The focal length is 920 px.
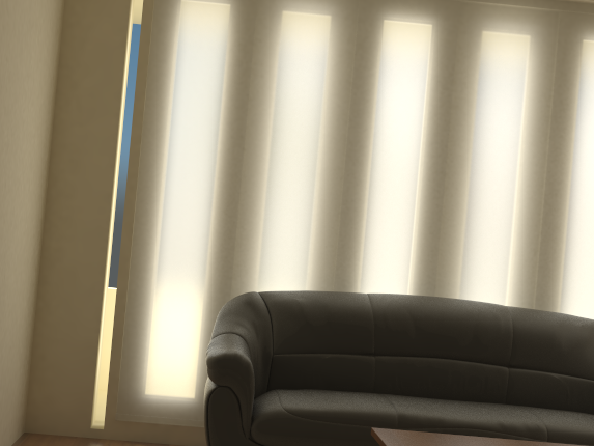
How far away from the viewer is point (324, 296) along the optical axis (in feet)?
15.4

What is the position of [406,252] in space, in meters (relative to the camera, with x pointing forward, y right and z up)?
(5.02, 0.59, -0.16)

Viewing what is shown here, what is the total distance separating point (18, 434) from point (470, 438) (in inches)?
96.4

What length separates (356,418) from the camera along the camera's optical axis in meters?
3.94

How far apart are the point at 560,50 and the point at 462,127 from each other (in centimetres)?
68

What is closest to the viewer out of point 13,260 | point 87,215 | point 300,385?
point 13,260

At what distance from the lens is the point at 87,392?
4868mm

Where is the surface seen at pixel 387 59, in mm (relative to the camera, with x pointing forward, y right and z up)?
(5028, 487, 886)

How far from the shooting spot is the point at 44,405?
4846 mm

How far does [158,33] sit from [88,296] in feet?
4.78

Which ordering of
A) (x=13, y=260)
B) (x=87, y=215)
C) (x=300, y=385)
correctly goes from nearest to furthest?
1. (x=13, y=260)
2. (x=300, y=385)
3. (x=87, y=215)

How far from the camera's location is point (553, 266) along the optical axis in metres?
5.09

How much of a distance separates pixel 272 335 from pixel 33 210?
1350mm

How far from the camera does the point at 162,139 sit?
4.91 metres

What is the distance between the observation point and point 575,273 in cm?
510

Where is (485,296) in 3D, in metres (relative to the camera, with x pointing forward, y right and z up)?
(5.06, 1.02, -0.40)

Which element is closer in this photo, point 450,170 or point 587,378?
point 587,378

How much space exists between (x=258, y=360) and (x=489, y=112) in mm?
1871

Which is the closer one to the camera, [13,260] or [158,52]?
[13,260]

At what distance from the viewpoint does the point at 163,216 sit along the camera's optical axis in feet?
16.1

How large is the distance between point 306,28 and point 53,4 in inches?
52.8

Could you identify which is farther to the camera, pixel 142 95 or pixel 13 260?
pixel 142 95

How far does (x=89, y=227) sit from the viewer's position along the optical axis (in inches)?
192
